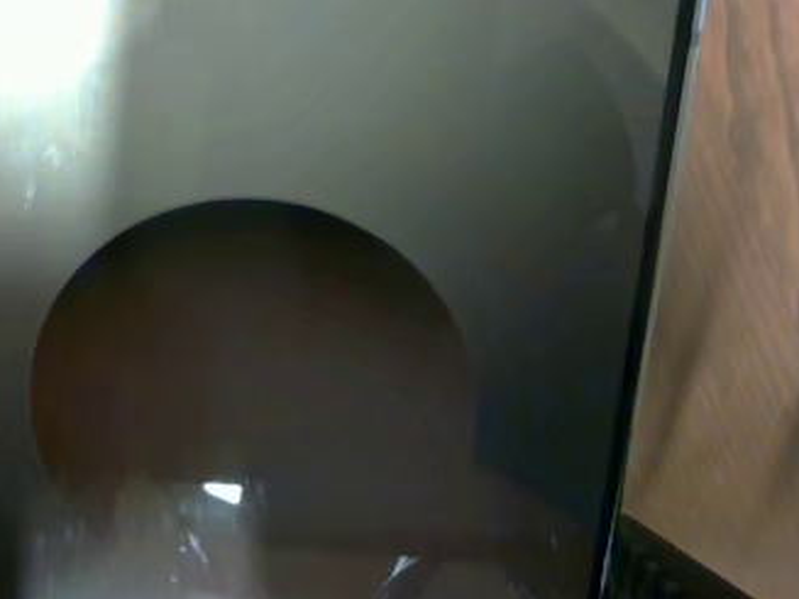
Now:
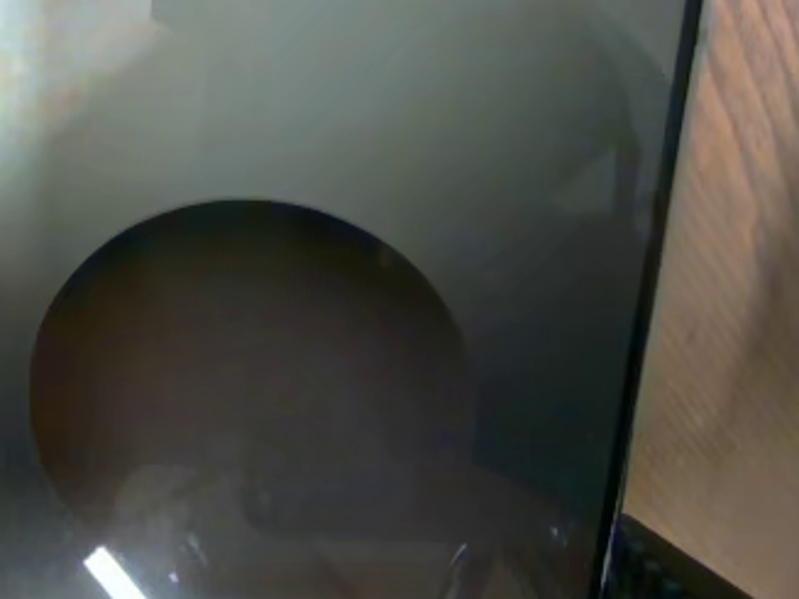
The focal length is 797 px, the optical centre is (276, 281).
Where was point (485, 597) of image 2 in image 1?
moved
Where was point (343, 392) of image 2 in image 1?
moved
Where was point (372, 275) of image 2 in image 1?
moved
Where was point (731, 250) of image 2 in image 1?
[778, 315]
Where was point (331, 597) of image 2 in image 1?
moved
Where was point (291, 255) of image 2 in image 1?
moved
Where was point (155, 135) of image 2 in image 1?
moved
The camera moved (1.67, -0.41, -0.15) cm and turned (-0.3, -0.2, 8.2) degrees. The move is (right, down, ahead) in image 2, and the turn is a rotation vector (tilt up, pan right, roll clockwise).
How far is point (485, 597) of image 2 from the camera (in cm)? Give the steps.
Match in image 1: it moved, so can't triangulate
Estimated depth ≈ 9.2 cm
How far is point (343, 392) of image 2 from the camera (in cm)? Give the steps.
Match in image 1: it moved, so can't triangulate
Estimated depth ≈ 8.4 cm
